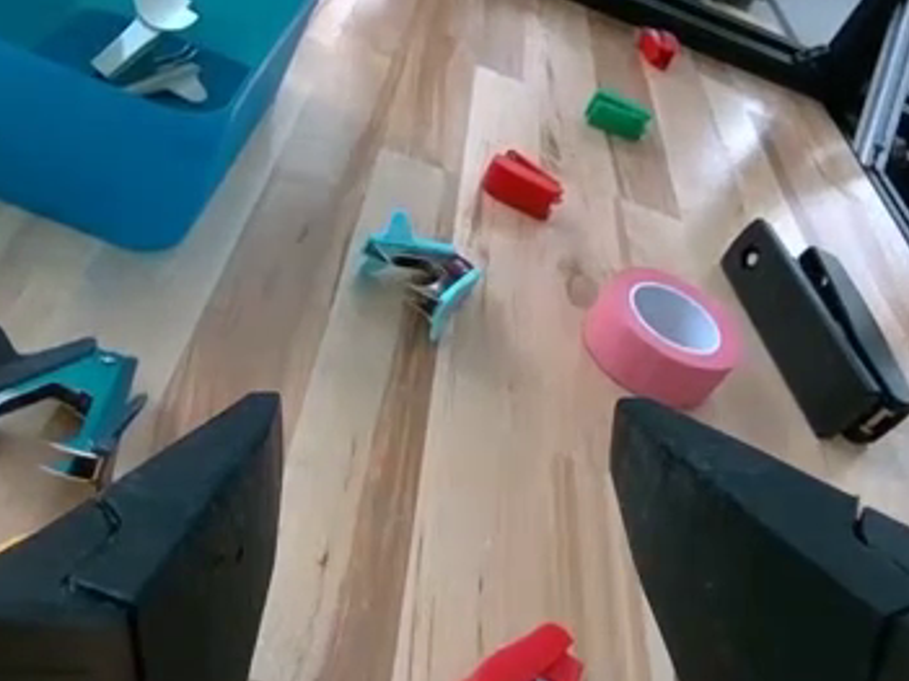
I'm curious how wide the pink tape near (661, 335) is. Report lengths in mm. 61 mm
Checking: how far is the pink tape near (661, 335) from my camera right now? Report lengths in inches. 14.1 in
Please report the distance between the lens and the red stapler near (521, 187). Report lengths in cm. 42.0 cm
